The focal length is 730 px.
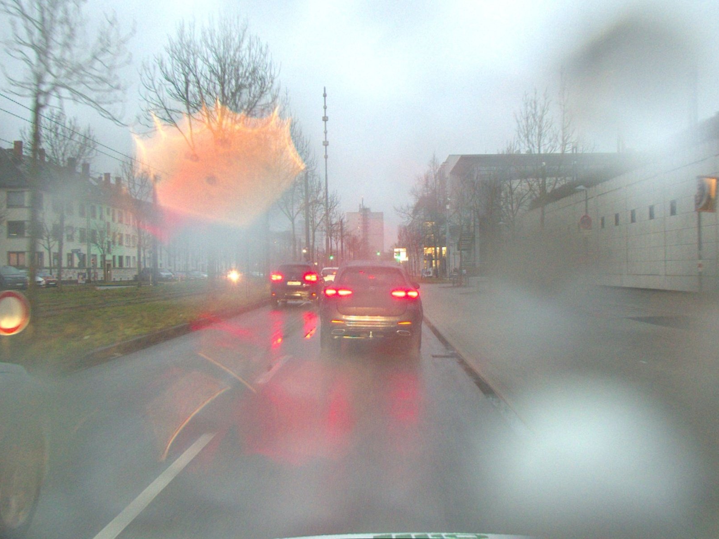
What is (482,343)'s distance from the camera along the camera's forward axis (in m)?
14.1

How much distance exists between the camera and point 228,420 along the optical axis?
720 centimetres

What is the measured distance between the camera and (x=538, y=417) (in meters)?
7.16

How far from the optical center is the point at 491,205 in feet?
123

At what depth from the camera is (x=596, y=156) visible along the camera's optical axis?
30796 mm

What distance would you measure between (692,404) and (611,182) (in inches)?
1278

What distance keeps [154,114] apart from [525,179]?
1292 cm

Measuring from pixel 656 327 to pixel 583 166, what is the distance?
670 inches

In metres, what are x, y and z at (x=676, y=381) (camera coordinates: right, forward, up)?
(3.90, 8.78, -1.32)

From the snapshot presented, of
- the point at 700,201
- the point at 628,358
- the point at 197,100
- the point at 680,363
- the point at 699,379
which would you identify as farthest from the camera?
the point at 197,100

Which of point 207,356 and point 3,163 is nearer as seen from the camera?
point 3,163

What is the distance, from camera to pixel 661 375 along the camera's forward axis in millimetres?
9191

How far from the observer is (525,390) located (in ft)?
28.9

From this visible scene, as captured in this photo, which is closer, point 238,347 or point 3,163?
point 3,163

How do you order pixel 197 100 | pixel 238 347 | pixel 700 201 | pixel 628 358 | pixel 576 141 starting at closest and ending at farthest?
pixel 628 358, pixel 238 347, pixel 700 201, pixel 197 100, pixel 576 141

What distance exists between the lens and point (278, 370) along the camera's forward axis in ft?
35.7

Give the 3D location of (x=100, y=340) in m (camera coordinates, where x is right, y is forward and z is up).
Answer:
(-4.54, 12.99, -1.20)

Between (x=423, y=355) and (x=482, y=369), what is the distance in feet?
5.26

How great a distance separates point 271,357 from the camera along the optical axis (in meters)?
12.1

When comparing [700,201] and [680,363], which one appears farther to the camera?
[700,201]

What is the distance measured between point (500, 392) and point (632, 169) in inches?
1190

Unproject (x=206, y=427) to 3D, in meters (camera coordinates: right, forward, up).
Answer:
(-1.46, 7.01, -1.44)

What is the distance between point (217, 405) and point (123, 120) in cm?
797
